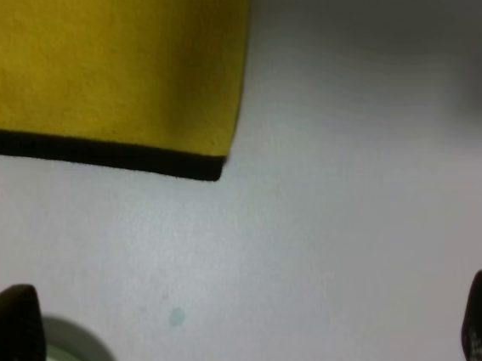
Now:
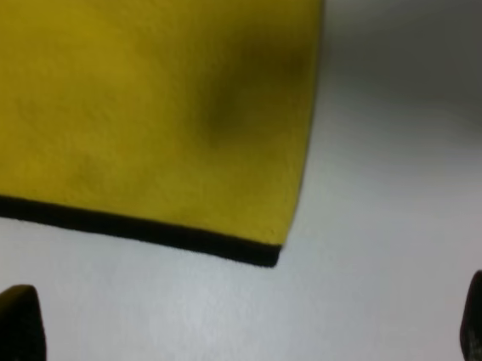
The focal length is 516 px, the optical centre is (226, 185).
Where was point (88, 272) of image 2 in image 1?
[19, 199]
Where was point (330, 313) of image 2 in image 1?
[278, 224]
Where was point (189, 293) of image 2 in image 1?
[130, 214]
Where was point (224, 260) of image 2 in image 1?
[164, 177]
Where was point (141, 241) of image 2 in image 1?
[72, 162]
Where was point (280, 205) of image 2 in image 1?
[218, 112]
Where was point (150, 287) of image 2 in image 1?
[87, 211]
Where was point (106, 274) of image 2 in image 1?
[39, 200]
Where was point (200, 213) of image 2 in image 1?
[133, 127]
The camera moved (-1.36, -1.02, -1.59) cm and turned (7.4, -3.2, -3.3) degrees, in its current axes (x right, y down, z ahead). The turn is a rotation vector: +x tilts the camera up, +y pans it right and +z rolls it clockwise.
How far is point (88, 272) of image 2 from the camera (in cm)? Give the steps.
Match in image 1: (19, 199)
Lens distortion: small
Corrected for the turn = (19, 199) rotated by (-7.4, 3.2, 3.3) degrees = (47, 254)
Disparity in x = 47 − 88 = -41 px
Pixels from centre = 47 − 226 = -179 px
Depth = (focal length × move right − pixels from centre × move ahead) / disparity = (516 × (-1.36) − (-179) × (-1.59)) / (-41) = (-701.76 − 284.61) / (-41) = -986.37 / (-41) = 24.1 cm
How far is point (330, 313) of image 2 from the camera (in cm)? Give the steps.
Match in image 1: (278, 224)
Lens distortion: small
Corrected for the turn = (278, 224) rotated by (-7.4, 3.2, 3.3) degrees = (304, 296)
Disparity in x = 304 − 330 = -26 px
Pixels from centre = 304 − 226 = 78 px
Depth = (focal length × move right − pixels from centre × move ahead) / disparity = (516 × (-1.36) − 78 × (-1.59)) / (-26) = (-701.76 − (-124.02)) / (-26) = -577.74 / (-26) = 22.2 cm
